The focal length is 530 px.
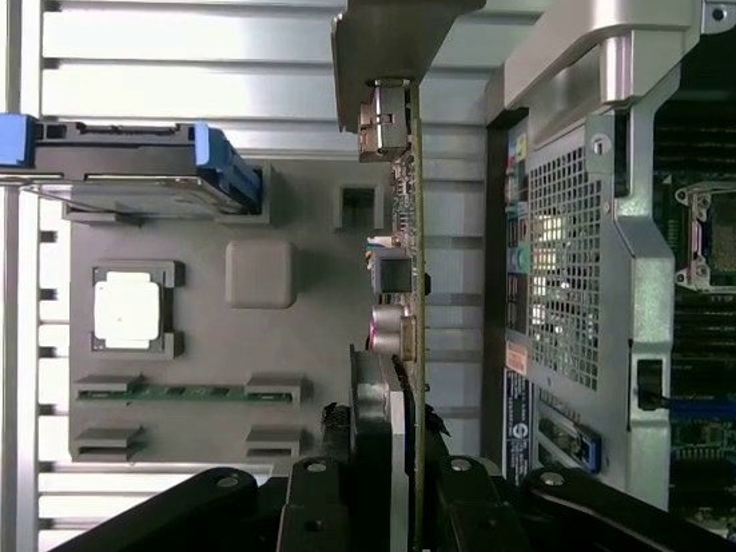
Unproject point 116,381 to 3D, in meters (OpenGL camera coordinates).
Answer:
(-0.162, -0.068, -0.335)

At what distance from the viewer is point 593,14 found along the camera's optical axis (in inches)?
8.13

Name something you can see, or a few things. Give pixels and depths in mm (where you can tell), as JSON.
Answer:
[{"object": "case wall", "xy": [587, 249], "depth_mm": 239}, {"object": "holder", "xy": [211, 328], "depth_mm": 355}, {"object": "gpu", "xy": [417, 234]}]

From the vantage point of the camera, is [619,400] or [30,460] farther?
[30,460]

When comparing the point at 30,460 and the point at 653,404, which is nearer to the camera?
the point at 653,404

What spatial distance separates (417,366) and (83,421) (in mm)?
312

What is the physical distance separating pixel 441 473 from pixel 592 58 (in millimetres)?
203

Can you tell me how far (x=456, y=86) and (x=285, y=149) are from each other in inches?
5.00

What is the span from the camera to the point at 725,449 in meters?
0.360

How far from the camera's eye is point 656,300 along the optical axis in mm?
202

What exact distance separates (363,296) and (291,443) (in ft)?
0.350

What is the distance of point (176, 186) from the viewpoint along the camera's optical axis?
216 millimetres

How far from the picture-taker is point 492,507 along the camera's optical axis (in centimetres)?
9.1

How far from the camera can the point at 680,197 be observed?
1.162 feet

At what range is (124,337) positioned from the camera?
338 mm

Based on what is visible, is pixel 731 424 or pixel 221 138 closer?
pixel 221 138

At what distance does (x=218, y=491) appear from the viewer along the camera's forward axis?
0.097m

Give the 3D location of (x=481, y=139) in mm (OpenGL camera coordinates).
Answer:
(79, 95, -367)
